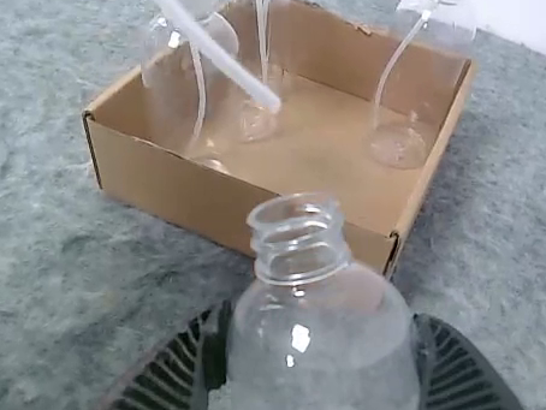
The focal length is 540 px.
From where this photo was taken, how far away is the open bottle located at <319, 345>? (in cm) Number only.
11.2
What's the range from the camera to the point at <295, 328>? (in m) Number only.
0.114
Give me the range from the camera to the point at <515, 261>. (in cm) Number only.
27.3
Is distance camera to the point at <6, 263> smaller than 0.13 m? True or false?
False.
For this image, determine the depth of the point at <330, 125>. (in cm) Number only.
33.6
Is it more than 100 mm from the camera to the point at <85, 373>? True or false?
True.
